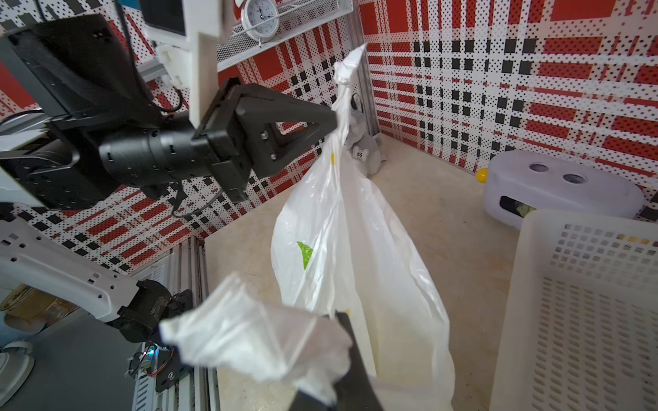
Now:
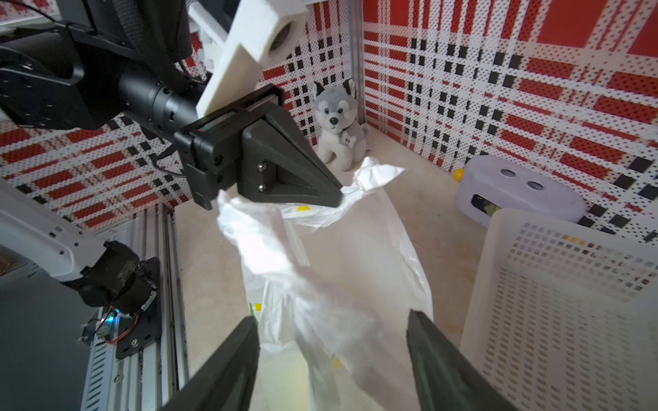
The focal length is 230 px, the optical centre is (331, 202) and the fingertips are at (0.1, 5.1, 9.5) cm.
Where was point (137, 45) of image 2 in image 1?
[107, 106]
